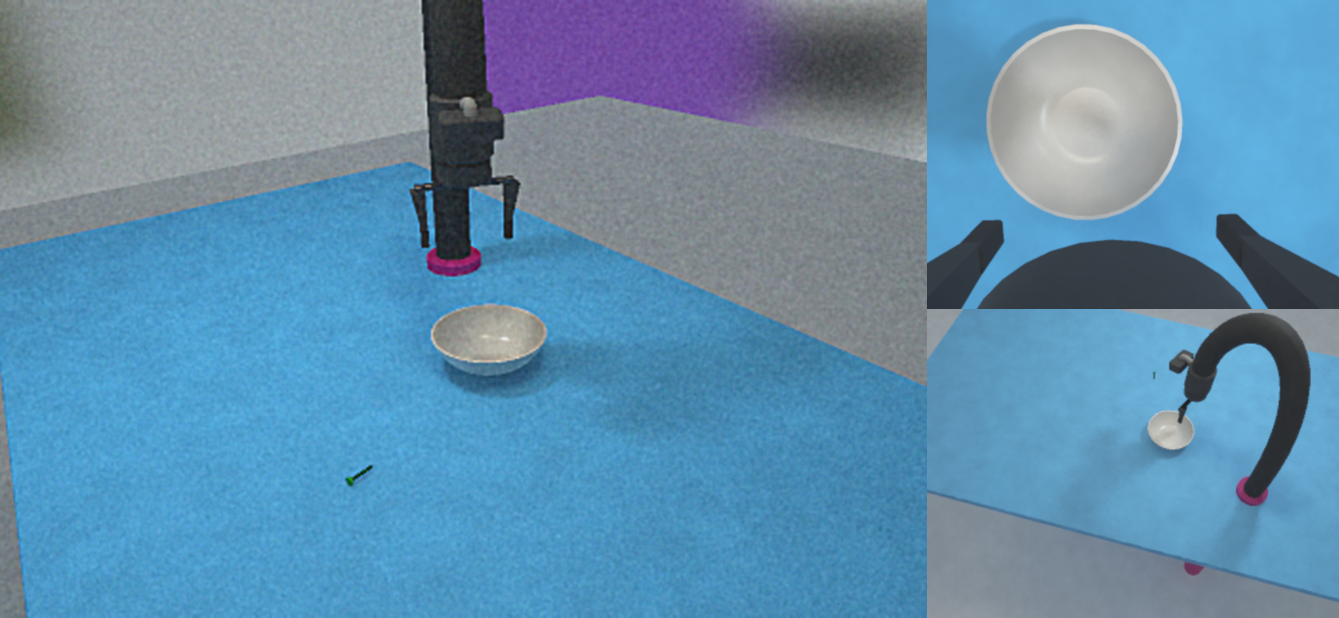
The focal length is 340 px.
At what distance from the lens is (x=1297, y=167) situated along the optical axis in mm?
307

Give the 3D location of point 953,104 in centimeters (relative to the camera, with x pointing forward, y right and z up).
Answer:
(27.4, -15.3, 4.2)

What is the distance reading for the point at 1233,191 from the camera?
1.004 ft

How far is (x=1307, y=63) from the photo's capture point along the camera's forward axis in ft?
0.956

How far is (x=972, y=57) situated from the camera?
0.880 feet

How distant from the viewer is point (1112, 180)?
0.280m

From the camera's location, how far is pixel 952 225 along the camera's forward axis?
292mm

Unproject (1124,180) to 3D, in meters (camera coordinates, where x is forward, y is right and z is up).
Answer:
(0.277, -0.008, -0.022)

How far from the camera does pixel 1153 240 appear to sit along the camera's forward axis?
0.309 m

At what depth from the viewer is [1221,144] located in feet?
0.977

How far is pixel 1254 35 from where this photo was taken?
284mm
